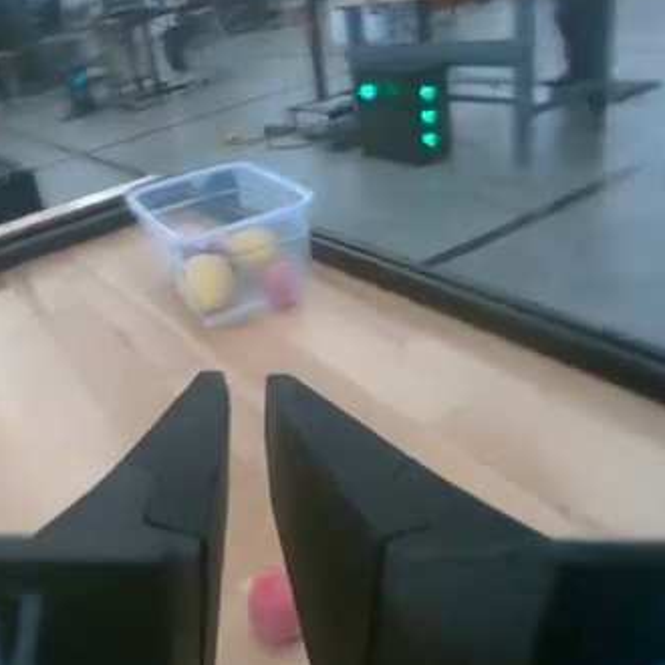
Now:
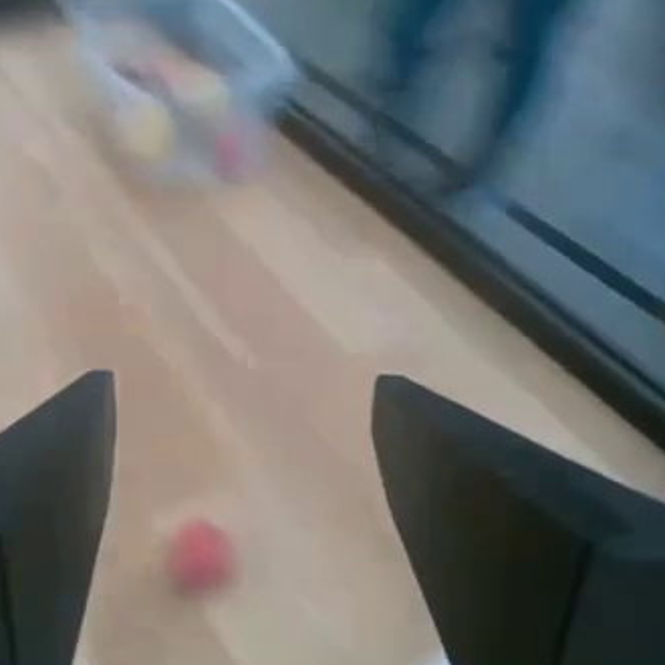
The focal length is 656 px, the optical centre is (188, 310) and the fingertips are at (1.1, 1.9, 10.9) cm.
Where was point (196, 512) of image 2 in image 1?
[275, 572]
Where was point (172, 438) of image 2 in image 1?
[248, 513]
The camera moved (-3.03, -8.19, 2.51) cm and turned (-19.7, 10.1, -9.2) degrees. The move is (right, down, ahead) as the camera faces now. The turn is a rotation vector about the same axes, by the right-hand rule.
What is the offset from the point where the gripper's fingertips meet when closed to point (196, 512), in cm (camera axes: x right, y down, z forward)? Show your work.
Same point in image 1: (275, 572)
Lens distortion: small
Without the rotation = (275, 572) rotated by (19.7, -10.1, 9.2) degrees = (134, 334)
Parallax in y = 334 - 512 = -178 px
Pixels from centre = 334 - 310 = 24 px
Depth = (focal length * move down - pixels from centre * move ahead) / parallax = (656 * (-8.19) - 24 * 2.51) / (-178) = (-5372.64 - 60.24) / (-178) = -5432.88 / (-178) = 30.5 cm
Right of the camera = (x - centre x) * depth / focal length = (196 - 188) * 30.5 / 656 = 0.4 cm
Down from the camera = (y - centre y) * depth / focal length = (512 - 310) * 30.5 / 656 = 9.4 cm
From the fingertips = (right, down, depth) - fingertips = (0.4, 9.4, 30.5) - (1.1, 1.9, 10.9) = (-0.7, 7.5, 19.6) cm
If I closed now, would that point be between the fingertips? no
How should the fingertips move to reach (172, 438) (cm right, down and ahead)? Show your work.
Same point in image 1: (248, 513)
Lens distortion: small
Without the rotation = (248, 513) rotated by (19.7, -10.1, 9.2) degrees = (117, 279)
Parallax in y = 279 - 438 = -159 px
Pixels from centre = 279 - 310 = -31 px
Depth = (focal length * move down - pixels from centre * move ahead) / parallax = (656 * (-8.19) - (-31) * 2.51) / (-159) = (-5372.64 - (-77.81)) / (-159) = -5294.83 / (-159) = 33.3 cm
Right of the camera = (x - centre x) * depth / focal length = (172 - 188) * 33.3 / 656 = -0.8 cm
Down from the camera = (y - centre y) * depth / focal length = (438 - 310) * 33.3 / 656 = 6.5 cm
From the fingertips = (right, down, depth) - fingertips = (-0.8, 6.5, 33.3) - (1.1, 1.9, 10.9) = (-1.9, 4.6, 22.4) cm
If I closed now, would that point be between the fingertips? no
